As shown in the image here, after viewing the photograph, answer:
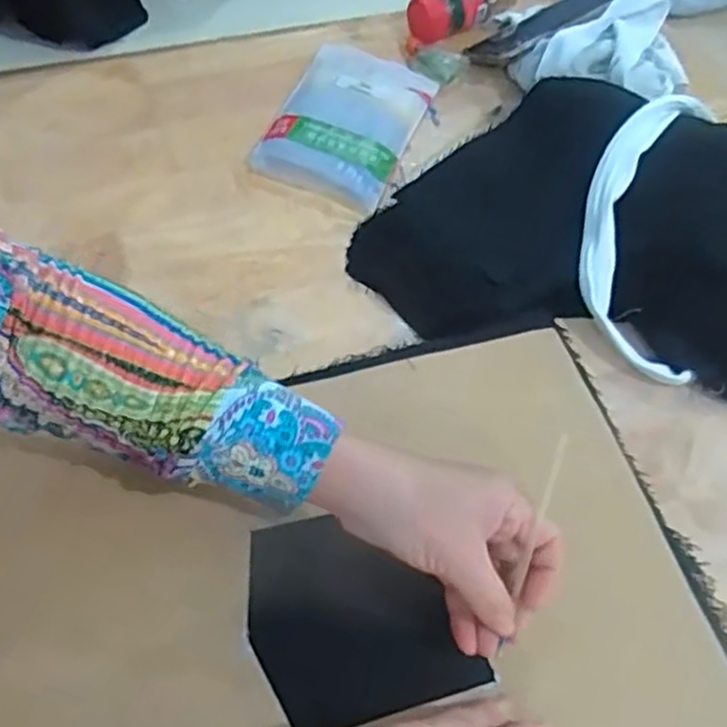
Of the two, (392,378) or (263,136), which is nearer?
(392,378)

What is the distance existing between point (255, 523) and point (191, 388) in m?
0.10

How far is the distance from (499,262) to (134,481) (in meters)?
0.30

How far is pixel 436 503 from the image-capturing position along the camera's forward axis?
1.177 ft

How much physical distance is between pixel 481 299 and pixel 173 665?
0.32 meters

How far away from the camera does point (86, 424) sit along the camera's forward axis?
365 mm

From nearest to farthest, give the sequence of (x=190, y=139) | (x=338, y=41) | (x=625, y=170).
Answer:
(x=625, y=170) < (x=190, y=139) < (x=338, y=41)

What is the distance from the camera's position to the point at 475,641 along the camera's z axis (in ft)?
1.23

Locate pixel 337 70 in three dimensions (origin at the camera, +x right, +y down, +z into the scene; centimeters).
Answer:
(-2.3, -25.8, 66.0)

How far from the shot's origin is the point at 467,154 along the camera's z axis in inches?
23.39

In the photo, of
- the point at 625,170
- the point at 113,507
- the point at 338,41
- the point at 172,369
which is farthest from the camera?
the point at 338,41

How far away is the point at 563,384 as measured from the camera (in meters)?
0.49

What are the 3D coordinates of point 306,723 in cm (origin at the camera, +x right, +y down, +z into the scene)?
(-3.0, 18.8, 36.7)

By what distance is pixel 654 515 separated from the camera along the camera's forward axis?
444 mm

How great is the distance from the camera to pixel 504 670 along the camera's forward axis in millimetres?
392

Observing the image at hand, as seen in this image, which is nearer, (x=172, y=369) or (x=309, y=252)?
(x=172, y=369)

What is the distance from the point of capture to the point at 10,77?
0.65 metres

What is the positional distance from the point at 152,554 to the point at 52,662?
0.07m

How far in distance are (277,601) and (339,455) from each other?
4.08 inches

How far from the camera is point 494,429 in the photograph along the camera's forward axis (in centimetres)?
46.2

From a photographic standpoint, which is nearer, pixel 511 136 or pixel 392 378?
pixel 392 378

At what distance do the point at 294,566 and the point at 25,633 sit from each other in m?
0.15

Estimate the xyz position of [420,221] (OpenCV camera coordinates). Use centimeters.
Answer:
(4.4, -10.8, 56.8)
